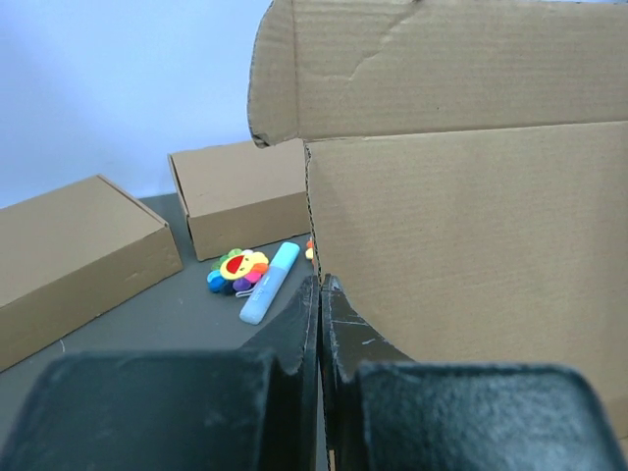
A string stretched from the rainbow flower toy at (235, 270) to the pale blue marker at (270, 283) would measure 44 mm.
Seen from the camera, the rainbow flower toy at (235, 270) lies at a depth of 427 mm.
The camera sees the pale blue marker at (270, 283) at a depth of 415 mm.
